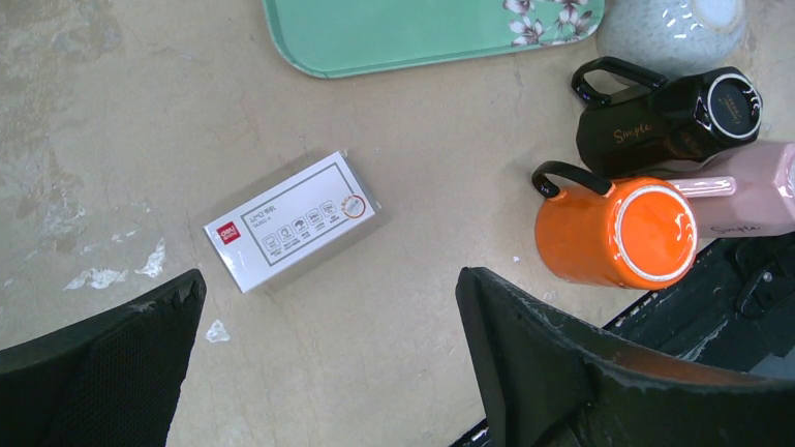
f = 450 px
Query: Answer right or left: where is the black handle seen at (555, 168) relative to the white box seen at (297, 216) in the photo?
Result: right
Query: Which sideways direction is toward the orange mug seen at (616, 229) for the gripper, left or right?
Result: right
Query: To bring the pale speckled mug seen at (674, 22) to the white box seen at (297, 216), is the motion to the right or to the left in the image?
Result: left
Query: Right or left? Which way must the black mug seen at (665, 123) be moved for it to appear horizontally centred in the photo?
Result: left
